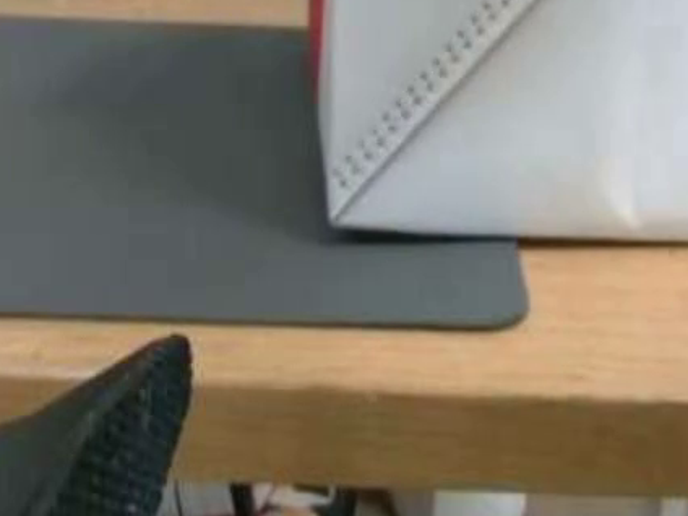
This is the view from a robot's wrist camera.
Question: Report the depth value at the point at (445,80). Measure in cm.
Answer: 23.1

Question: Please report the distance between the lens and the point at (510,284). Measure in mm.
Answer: 214

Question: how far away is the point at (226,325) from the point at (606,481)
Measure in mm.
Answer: 95

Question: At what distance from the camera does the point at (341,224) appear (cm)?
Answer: 24.0

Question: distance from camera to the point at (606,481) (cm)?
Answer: 16.2

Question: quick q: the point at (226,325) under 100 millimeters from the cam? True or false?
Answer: False.

